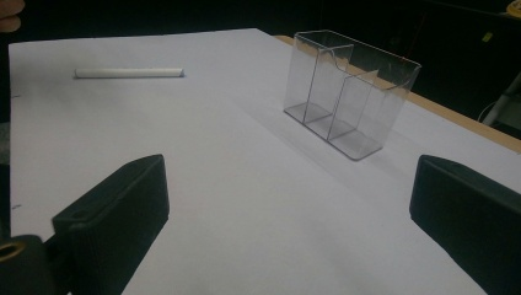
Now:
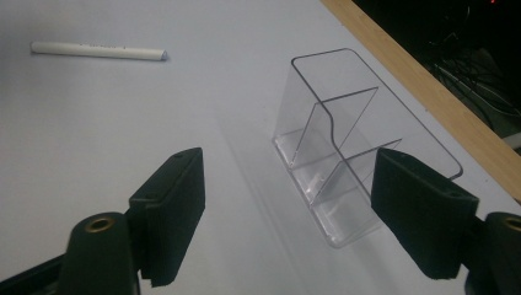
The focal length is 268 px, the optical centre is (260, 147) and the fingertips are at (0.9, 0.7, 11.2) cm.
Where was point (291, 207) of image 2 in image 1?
[313, 143]
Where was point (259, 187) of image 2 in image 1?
[283, 134]
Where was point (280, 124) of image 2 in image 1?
[287, 102]
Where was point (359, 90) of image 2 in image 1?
[344, 47]
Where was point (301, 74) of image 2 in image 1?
[305, 39]
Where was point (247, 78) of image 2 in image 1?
[251, 81]
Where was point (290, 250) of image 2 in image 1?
[323, 165]
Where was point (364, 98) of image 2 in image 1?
[348, 52]
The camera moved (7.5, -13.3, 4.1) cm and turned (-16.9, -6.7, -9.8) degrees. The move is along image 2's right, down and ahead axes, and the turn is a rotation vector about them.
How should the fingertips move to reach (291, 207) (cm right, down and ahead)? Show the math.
Match in image 1: (313, 143)
Lens distortion: small
Corrected for the turn = (313, 143) rotated by (16.9, 6.7, 9.8) degrees = (357, 73)
Parallax in y = 73 − 207 = -134 px
Pixels from centre = 73 − 147 = -74 px
Depth = (focal length × move down − pixels from centre × move ahead) / parallax = (268 × (-13.3) − (-74) × 4.1) / (-134) = (-3564.4 − (-303.4)) / (-134) = -3261 / (-134) = 24.3 cm
Right of the camera = (x − centre x) × depth / focal length = (291 − 260) × 24.3 / 268 = 2.8 cm
Down from the camera = (y − centre y) × depth / focal length = (207 − 147) × 24.3 / 268 = 5.4 cm
From the fingertips = (right, down, depth) − fingertips = (2.8, 5.4, 24.3) − (0.9, 0.7, 11.2) = (1.9, 4.7, 13.1) cm
Between the fingers? no
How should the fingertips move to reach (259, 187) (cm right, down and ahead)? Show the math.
Match in image 1: (283, 134)
Lens distortion: small
Corrected for the turn = (283, 134) rotated by (16.9, 6.7, 9.8) degrees = (327, 58)
Parallax in y = 58 − 187 = -129 px
Pixels from centre = 58 − 147 = -89 px
Depth = (focal length × move down − pixels from centre × move ahead) / parallax = (268 × (-13.3) − (-89) × 4.1) / (-129) = (-3564.4 − (-364.9)) / (-129) = -3199.5 / (-129) = 24.8 cm
Right of the camera = (x − centre x) × depth / focal length = (259 − 260) × 24.8 / 268 = -0.1 cm
Down from the camera = (y − centre y) × depth / focal length = (187 − 147) × 24.8 / 268 = 3.7 cm
From the fingertips = (right, down, depth) − fingertips = (-0.1, 3.7, 24.8) − (0.9, 0.7, 11.2) = (-1.0, 3.0, 13.6) cm
Between the fingers? no
